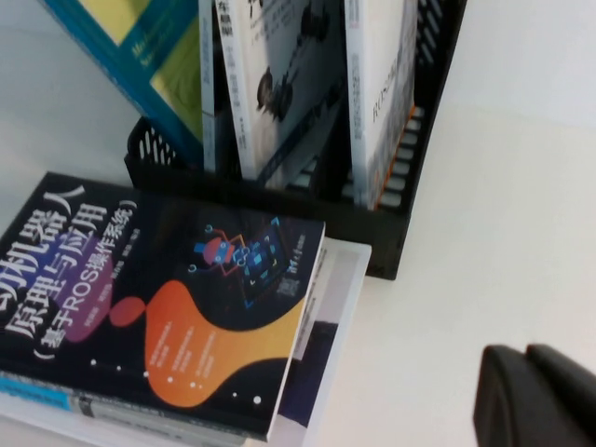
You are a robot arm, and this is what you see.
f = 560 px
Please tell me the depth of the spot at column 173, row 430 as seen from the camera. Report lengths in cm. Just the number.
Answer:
35.7
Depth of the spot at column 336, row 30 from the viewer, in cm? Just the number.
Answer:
56.3
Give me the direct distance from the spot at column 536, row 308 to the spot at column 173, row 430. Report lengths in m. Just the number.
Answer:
0.314
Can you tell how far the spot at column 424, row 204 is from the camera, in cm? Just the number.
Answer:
55.7
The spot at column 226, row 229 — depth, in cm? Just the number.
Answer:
43.4
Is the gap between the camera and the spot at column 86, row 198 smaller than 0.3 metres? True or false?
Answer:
false
